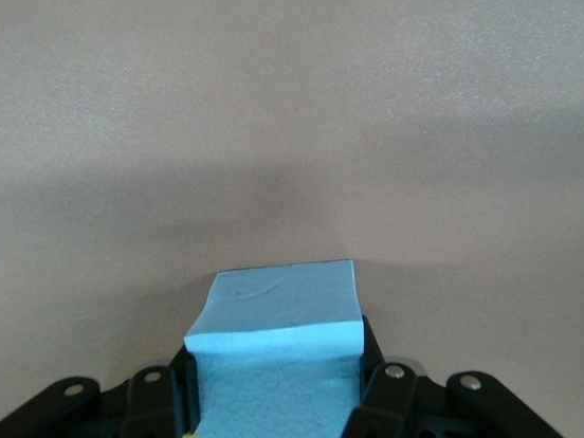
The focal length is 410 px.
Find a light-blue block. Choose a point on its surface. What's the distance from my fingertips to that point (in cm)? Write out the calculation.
Where the fingertips would meet: pixel (284, 334), depth: about 16.4 cm
Light-blue block: pixel (274, 340), depth: about 12.3 cm
Forward = object depth - fingertip depth = 12.3 - 16.4 = -4.1 cm
Right of the fingertips: about 0.0 cm
Down from the fingertips: about -1.3 cm
Total distance = sqrt(forward^2 + right^2 + down^2) = sqrt((-4.1)^2 + 0.0^2 + (-1.3)^2) = 4.3 cm
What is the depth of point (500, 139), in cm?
17.4
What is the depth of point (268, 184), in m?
0.177
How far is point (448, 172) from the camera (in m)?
0.176
